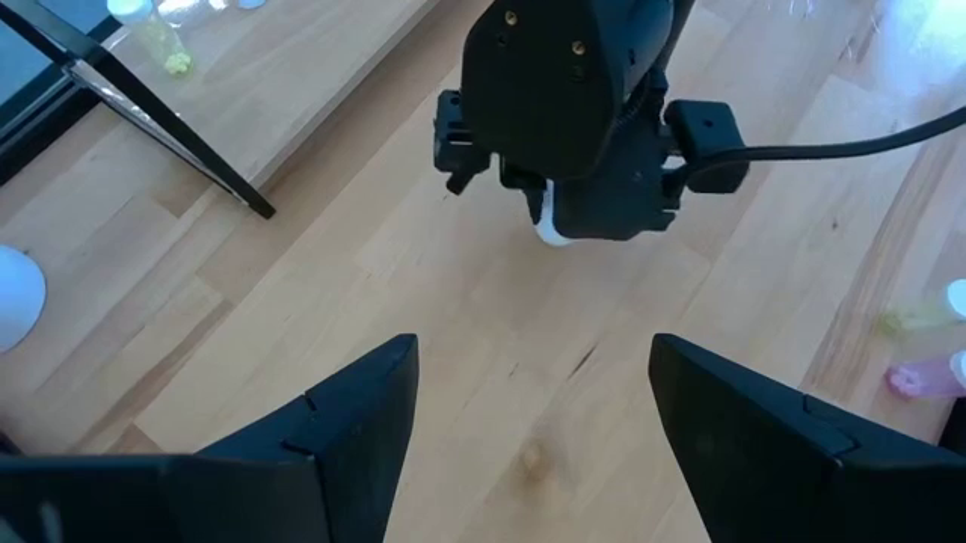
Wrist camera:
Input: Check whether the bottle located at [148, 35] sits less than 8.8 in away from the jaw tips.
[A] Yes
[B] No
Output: B
